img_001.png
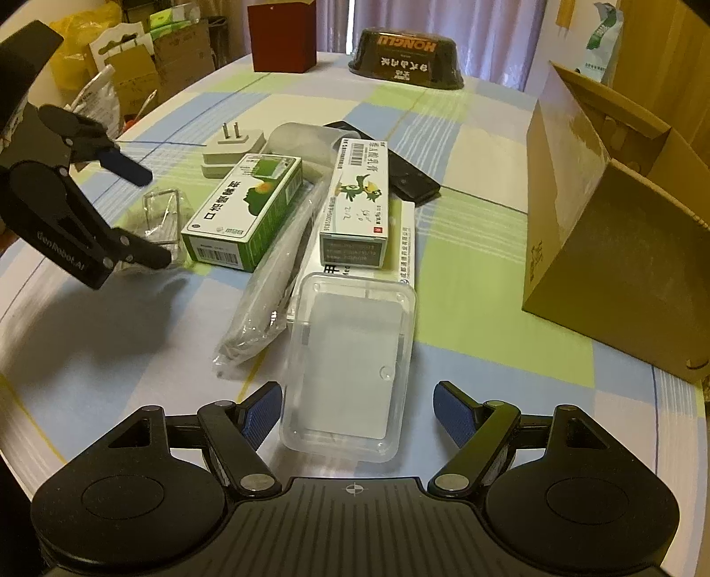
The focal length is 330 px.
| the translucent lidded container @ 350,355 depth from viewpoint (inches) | 6.8 |
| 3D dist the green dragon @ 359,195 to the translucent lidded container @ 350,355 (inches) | 4.0 |
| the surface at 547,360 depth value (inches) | 7.8 |
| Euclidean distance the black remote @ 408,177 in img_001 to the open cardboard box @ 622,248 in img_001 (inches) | 7.7 |
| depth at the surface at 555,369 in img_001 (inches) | 7.6 |
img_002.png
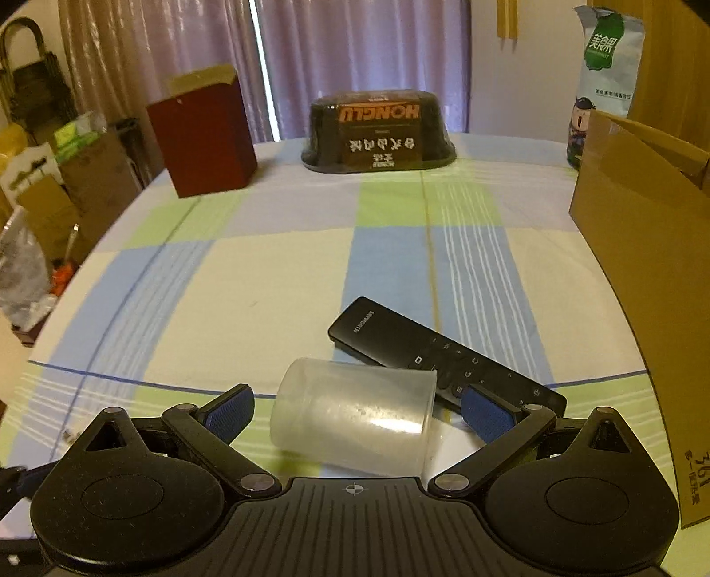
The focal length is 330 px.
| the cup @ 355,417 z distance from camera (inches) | 5.5 |
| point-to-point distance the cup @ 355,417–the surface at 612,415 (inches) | 4.0 |
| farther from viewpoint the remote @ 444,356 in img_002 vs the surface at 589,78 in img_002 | surface at 589,78 in img_002 |
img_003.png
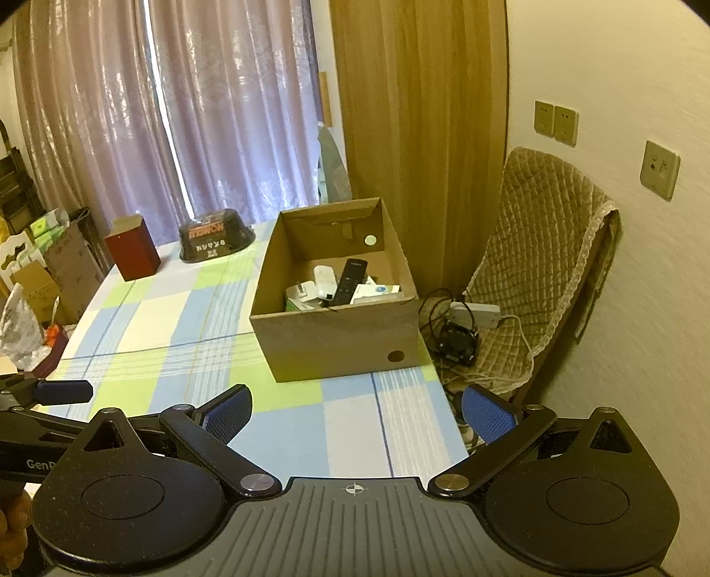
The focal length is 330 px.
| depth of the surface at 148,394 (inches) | 18.6 |
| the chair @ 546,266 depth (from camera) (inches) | 27.5 |
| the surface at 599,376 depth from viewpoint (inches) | 25.3 |
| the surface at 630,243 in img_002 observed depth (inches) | 7.7 |
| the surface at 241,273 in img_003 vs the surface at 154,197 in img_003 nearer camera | surface at 241,273 in img_003 |
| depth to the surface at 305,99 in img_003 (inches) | 53.8 |
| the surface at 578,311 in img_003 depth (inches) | 27.0 |
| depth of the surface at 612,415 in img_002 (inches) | 2.7 |
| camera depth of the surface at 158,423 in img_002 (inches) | 3.1 |
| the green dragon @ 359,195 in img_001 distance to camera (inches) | 8.0 |
